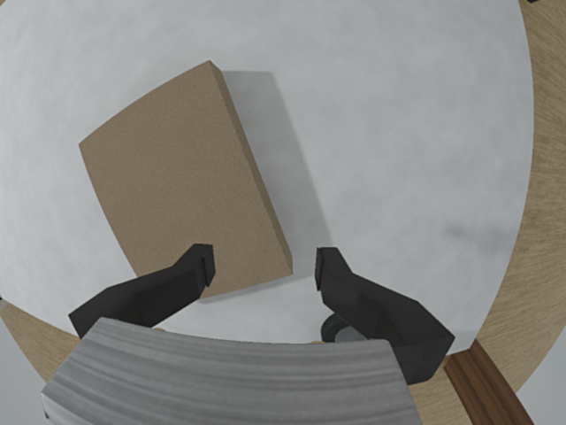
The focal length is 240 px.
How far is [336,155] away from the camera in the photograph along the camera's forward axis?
0.920 feet

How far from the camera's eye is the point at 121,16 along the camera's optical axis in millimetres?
217

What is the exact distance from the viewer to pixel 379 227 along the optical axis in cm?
30.7

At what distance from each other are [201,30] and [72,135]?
253mm

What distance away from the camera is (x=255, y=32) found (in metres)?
0.235

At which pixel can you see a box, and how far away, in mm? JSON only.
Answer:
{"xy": [187, 183], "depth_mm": 244}

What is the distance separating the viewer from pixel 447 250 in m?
0.317

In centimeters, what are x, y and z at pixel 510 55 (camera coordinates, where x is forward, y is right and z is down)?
(21.4, 37.5, -25.9)

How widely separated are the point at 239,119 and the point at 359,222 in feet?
0.645

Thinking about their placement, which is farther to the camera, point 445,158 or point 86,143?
point 445,158

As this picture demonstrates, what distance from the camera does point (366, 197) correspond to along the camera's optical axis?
0.295m

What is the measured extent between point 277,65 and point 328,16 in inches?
3.69

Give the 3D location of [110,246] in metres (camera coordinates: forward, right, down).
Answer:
(0.325, -0.280, 0.055)

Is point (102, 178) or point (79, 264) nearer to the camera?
point (102, 178)

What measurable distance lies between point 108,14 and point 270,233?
40.8 cm

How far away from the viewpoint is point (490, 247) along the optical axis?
0.316 meters

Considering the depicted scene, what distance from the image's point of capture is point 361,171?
0.285m
